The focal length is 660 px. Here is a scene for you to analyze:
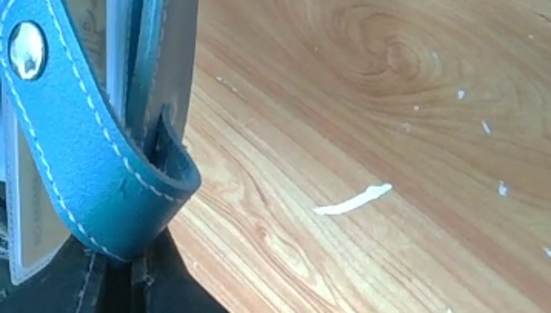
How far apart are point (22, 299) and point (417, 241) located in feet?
0.61

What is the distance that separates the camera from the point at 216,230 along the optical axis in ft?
0.99

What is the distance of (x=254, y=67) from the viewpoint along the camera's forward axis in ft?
0.95

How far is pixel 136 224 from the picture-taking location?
10.5 centimetres

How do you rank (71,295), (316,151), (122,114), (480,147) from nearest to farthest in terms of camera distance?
(71,295) → (122,114) → (480,147) → (316,151)

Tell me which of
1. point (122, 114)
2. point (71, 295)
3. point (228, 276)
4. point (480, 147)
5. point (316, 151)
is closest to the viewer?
point (71, 295)

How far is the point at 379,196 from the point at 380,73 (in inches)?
1.83

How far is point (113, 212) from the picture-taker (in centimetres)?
10.3

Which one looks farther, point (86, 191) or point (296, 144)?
point (296, 144)

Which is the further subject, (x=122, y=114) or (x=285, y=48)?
(x=285, y=48)

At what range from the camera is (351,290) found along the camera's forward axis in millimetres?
268

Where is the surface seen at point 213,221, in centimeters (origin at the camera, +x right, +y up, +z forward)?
(-2.9, -3.0, 30.4)

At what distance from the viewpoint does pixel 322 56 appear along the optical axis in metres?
0.27

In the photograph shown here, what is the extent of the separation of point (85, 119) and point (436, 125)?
17.1 cm

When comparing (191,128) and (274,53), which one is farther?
(191,128)

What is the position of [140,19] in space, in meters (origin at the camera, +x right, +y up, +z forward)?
(-0.024, 0.025, 0.116)

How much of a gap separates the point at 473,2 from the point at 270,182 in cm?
10.5

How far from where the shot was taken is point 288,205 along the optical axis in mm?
283

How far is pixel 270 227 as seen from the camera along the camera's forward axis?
28.7 cm

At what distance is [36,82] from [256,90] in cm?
18.6

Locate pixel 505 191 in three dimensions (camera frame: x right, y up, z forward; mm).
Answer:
(75, -12, 237)

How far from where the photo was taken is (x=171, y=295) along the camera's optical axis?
9.4 cm
